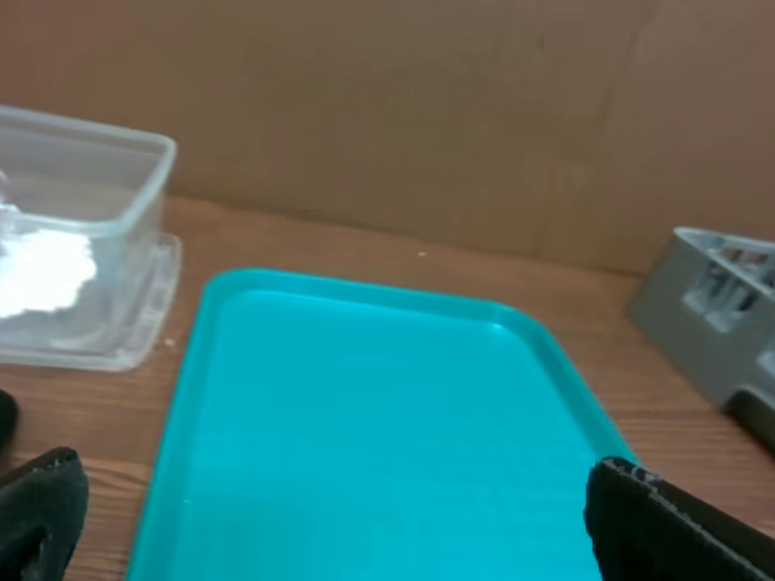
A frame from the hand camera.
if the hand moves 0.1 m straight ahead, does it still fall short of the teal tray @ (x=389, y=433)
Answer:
Yes.
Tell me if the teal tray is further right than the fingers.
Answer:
Yes.
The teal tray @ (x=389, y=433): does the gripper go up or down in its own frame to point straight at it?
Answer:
Down.
